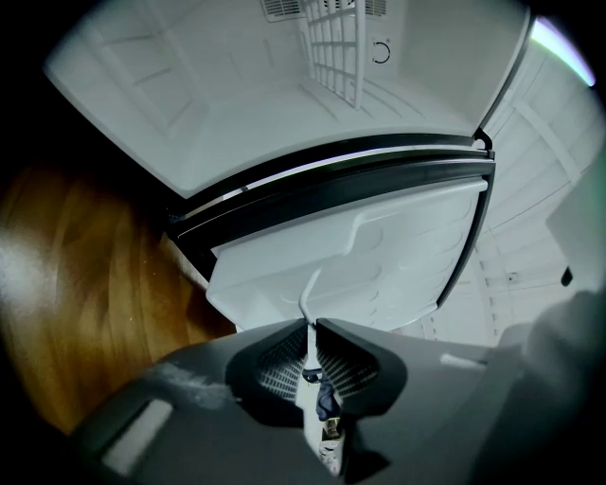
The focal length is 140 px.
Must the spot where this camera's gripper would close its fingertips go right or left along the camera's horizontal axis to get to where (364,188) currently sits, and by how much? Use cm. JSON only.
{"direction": "right", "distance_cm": 4.2}

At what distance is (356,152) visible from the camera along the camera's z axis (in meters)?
0.132

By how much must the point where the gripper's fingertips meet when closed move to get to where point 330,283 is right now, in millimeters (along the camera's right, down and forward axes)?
(23, -1, 86)

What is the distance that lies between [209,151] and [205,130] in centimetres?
4.5

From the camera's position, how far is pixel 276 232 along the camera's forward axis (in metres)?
0.131

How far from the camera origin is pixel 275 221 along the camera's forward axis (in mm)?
128

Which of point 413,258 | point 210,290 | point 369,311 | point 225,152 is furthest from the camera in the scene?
point 369,311

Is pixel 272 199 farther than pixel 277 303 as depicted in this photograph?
No

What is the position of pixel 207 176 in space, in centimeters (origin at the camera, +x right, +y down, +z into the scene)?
(-10.6, -7.4, 12.3)

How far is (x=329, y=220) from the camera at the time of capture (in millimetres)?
123

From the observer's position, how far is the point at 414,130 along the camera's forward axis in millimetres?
116

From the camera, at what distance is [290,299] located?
0.206m

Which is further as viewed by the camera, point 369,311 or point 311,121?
point 369,311

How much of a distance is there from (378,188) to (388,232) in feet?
0.209

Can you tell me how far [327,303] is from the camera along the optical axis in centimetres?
22.2

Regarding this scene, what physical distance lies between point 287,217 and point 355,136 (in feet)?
0.358

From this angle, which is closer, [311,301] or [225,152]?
[225,152]

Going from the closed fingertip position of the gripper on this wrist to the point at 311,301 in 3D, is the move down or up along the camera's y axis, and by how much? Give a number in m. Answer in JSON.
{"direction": "down", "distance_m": 0.032}

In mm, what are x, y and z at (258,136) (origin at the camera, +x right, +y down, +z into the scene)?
(-50, -111, 119)

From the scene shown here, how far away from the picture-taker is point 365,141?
0.126 meters

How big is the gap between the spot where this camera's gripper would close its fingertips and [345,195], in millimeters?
102

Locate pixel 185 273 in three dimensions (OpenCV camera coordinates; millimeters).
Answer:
(-162, 35, 152)

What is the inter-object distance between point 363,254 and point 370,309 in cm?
14.7

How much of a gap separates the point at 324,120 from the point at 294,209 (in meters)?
0.102

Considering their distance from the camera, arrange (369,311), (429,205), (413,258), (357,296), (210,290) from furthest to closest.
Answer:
(369,311) → (357,296) → (413,258) → (429,205) → (210,290)

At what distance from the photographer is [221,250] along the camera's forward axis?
0.449 feet

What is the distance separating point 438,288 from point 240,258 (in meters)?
0.407
